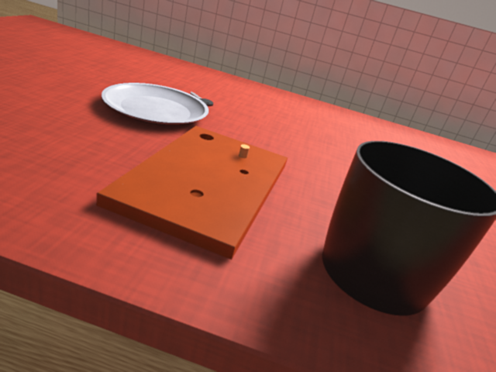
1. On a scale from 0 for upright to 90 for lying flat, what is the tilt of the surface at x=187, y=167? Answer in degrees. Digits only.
90
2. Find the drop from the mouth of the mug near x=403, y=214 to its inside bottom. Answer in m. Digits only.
0.087
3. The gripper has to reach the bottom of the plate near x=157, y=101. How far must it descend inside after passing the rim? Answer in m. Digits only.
0.010
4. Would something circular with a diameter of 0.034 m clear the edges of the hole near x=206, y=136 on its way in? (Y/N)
N
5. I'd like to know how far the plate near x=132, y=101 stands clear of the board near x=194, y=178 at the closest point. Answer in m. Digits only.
0.009
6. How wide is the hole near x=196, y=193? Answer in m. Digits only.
0.012
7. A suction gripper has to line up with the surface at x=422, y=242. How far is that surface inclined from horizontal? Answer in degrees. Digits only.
89
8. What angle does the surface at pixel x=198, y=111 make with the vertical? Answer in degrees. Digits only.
62
